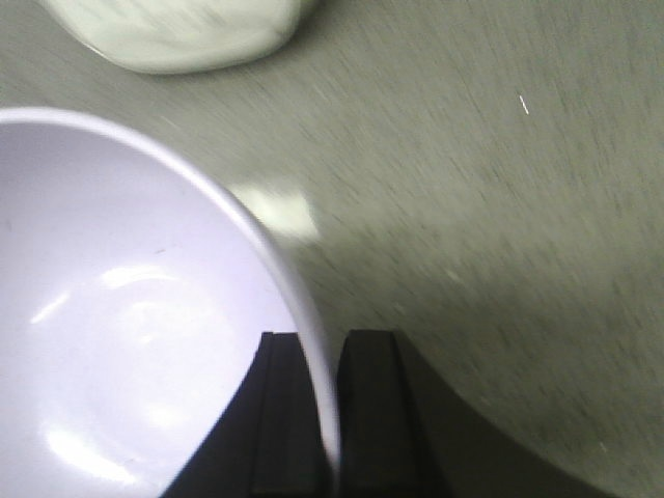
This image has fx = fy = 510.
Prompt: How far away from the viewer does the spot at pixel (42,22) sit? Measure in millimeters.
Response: Approximately 409 millimeters.

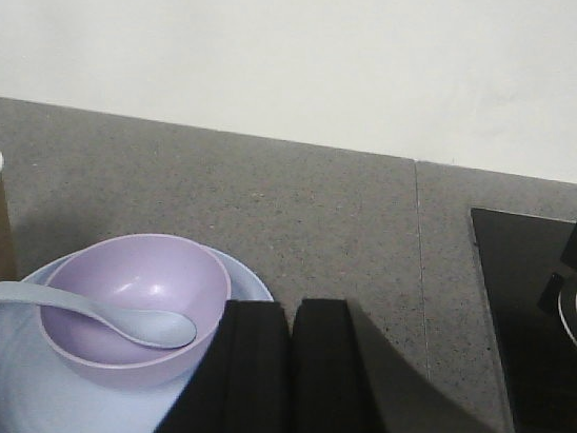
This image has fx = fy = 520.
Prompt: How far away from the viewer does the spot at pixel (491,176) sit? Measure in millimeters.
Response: Approximately 680 millimeters.

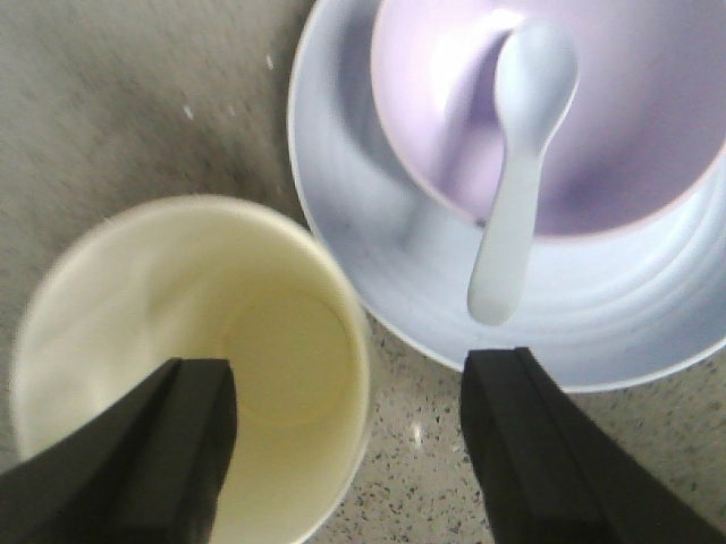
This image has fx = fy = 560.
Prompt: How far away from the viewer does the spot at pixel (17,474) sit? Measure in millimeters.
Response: Approximately 72 millimeters.

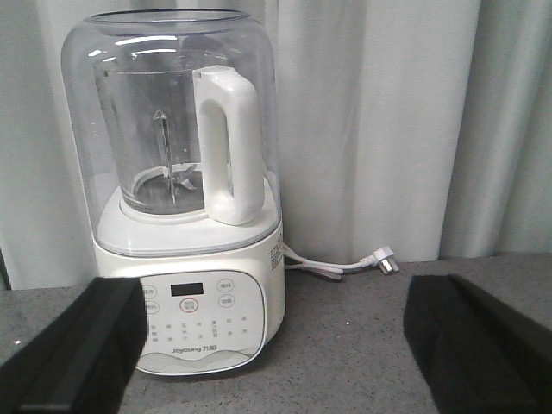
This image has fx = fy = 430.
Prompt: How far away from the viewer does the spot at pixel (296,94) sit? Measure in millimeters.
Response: Approximately 532 millimeters.

